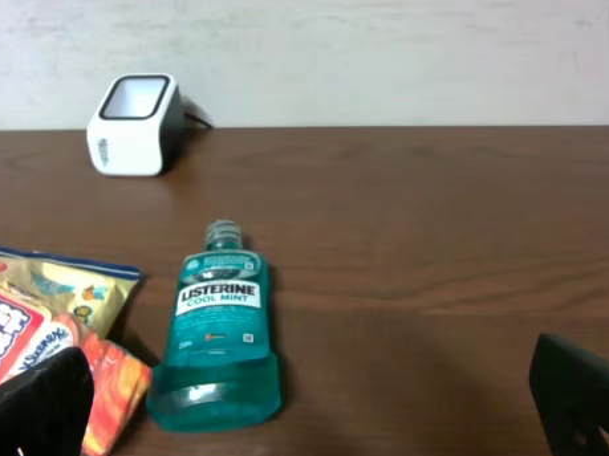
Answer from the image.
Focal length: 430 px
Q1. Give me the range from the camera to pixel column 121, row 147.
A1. 487 mm

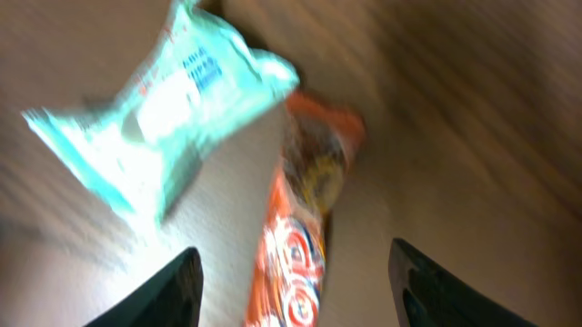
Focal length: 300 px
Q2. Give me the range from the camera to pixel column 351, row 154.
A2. 188 mm

